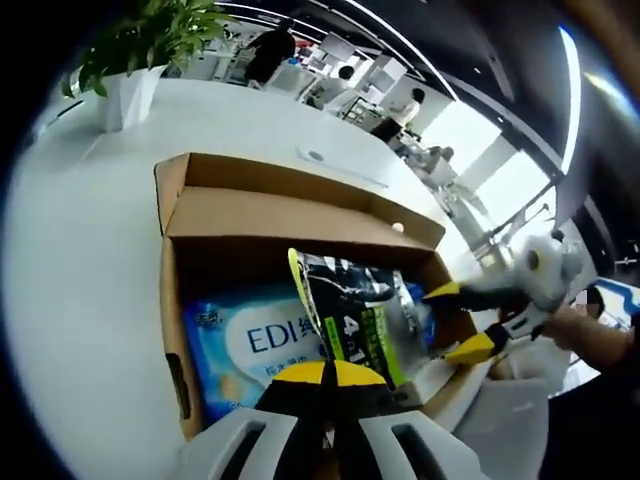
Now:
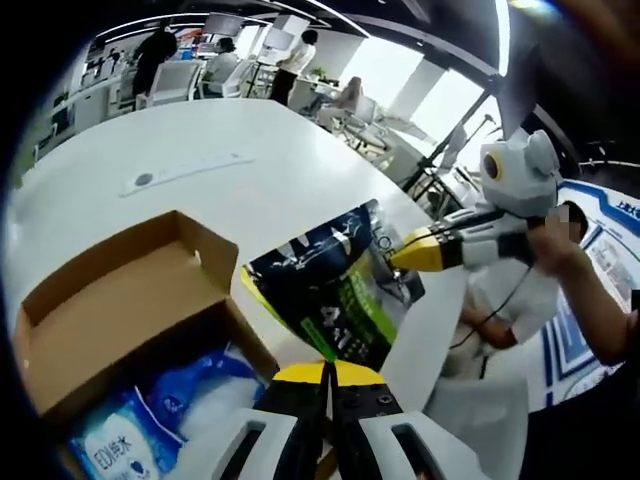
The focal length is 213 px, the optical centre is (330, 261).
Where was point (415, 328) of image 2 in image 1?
hidden
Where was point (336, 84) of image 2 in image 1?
[418, 139]
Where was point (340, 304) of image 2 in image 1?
moved
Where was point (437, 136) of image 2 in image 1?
[497, 215]
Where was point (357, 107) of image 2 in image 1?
[435, 168]
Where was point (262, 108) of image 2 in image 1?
[378, 145]
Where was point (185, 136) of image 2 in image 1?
[334, 142]
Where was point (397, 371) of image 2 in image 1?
hidden
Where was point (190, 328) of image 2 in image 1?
[413, 256]
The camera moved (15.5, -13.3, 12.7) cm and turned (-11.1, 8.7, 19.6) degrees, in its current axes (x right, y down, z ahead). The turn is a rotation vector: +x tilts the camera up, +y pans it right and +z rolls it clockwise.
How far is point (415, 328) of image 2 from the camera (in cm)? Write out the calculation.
Same point in image 1: hidden, so can't triangulate
Depth ≈ 33.5 cm
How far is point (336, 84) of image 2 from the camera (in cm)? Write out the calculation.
Same point in image 1: (418, 139)
Lens distortion: too large to triangulate
Depth ≈ 302.9 cm
